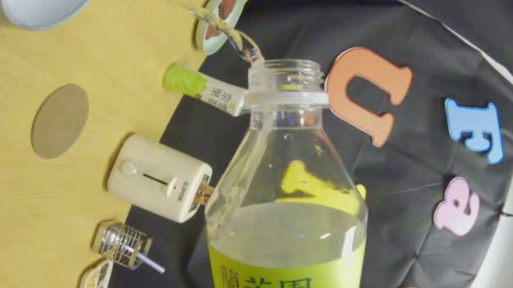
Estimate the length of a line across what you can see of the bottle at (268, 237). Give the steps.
True span ≈ 5.7 cm
Edges: (208, 242), (365, 231)
Span in pixels = √((365 − 208)² + (242 − 231)²) = 157 px
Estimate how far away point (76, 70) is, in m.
0.227
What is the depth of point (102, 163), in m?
0.397
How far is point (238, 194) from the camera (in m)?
0.101
